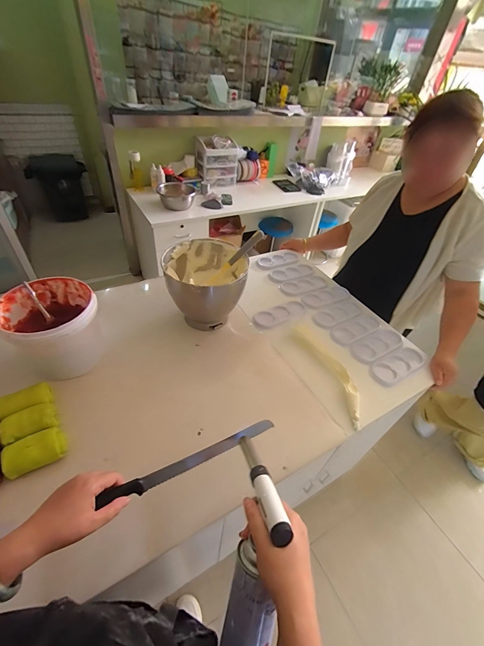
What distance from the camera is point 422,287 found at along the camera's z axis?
1.00 meters

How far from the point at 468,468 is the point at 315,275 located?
4.898ft

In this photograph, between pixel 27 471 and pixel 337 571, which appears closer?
pixel 27 471

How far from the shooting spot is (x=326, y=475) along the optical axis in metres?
1.04

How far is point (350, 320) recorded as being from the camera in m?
1.01

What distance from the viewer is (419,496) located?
1.67m

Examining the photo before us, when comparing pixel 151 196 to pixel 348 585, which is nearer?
pixel 348 585

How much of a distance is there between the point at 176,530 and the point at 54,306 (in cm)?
63.7

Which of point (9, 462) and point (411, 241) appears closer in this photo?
point (9, 462)

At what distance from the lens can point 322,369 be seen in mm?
826

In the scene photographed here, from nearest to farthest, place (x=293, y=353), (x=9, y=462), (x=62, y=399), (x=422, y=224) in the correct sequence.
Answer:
(x=9, y=462)
(x=62, y=399)
(x=293, y=353)
(x=422, y=224)

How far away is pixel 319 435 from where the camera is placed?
2.275 feet

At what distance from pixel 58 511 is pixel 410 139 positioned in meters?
1.21

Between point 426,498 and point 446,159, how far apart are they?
1763mm

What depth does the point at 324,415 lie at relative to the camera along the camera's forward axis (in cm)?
73.2

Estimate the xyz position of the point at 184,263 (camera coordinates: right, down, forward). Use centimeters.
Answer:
(-18.7, -19.3, 93.1)

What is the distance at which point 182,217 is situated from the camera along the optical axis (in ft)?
6.54

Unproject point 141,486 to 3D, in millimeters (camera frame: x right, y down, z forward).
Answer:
(-160, 259, 451)

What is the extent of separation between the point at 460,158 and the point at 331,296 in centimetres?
55.7

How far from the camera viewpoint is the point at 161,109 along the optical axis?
6.875ft

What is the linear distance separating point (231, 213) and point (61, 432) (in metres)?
1.93

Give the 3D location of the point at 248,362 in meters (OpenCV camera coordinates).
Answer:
(0.020, 0.118, 0.847)

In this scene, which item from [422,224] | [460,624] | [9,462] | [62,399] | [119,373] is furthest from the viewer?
[460,624]
